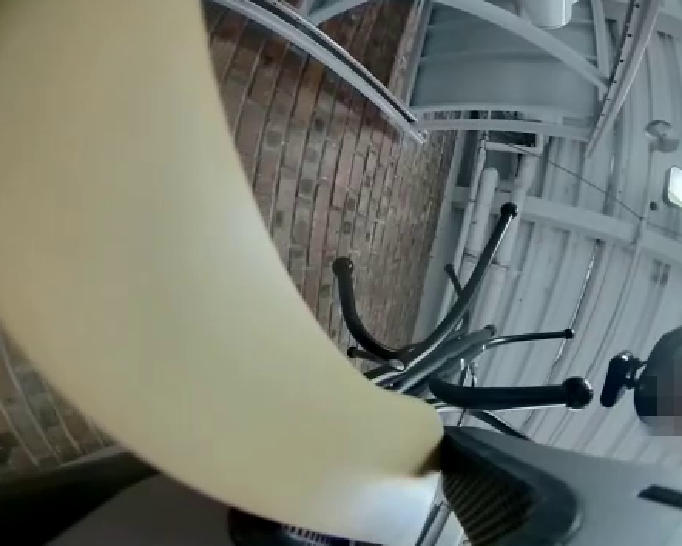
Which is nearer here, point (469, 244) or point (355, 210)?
point (355, 210)

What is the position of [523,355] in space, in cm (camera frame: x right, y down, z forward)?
(124.3, 54.6, 120.2)

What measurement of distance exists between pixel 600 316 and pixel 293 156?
1.800m

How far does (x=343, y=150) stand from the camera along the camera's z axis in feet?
2.335

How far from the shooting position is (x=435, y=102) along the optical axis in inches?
25.59

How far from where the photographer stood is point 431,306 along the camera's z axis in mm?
1377

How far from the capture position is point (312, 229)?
705 millimetres

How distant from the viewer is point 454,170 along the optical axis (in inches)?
51.34

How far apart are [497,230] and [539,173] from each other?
158.6 cm

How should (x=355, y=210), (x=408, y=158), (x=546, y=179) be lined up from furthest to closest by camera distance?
(x=546, y=179), (x=408, y=158), (x=355, y=210)

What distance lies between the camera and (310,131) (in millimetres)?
618

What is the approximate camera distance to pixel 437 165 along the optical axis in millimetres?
1144

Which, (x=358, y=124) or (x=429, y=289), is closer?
(x=358, y=124)

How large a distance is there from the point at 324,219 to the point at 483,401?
0.681m

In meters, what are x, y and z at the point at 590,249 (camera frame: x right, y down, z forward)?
(1.503, -0.229, 0.935)

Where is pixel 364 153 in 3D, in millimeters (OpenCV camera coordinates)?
(67, -413, 778)

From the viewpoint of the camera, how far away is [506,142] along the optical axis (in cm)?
103.0

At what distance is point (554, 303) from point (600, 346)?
438mm

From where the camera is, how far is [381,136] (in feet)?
2.661

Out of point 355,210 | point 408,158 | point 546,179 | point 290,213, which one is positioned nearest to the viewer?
point 290,213

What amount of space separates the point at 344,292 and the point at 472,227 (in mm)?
1182

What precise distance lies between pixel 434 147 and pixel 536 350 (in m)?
1.446

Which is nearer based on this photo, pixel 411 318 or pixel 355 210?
pixel 355 210
